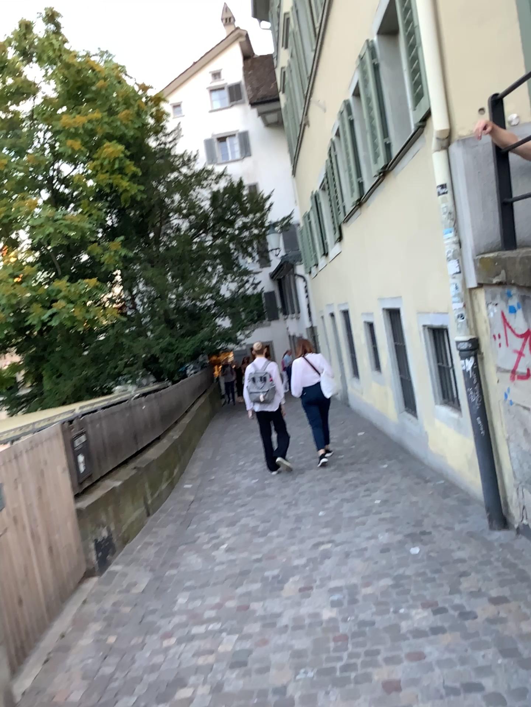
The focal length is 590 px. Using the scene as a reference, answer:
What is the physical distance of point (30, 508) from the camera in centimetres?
368

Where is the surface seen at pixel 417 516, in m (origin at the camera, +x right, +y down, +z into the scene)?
(1.22, 1.36, 4.70)

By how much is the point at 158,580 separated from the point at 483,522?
2417mm

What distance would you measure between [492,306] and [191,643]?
2811 mm

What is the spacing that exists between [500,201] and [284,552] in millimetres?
2911

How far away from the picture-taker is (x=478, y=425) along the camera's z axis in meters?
4.19

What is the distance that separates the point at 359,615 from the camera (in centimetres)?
323

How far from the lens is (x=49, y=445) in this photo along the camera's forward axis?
13.7ft

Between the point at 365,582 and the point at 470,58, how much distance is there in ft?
11.2

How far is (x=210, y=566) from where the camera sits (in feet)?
14.5

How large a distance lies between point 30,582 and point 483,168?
3847 mm

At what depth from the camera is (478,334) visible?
13.3ft

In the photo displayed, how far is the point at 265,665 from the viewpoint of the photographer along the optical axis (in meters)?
2.91

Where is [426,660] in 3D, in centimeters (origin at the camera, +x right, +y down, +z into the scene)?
(74, 144, 269)

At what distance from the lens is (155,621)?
366cm

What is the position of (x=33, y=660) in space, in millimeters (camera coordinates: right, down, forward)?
(-1321, 1799, 3365)

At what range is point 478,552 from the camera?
12.4 feet
